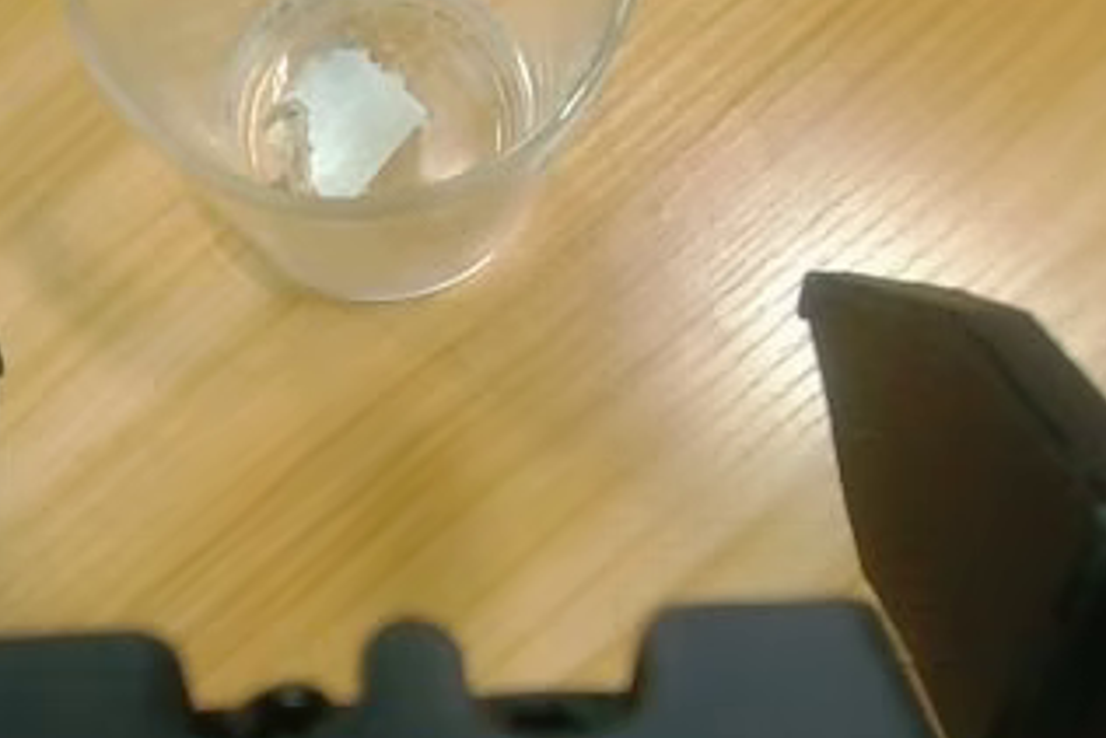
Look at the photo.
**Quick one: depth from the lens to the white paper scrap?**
Around 20.8 centimeters.

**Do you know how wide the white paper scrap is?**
Around 2.5 centimeters.

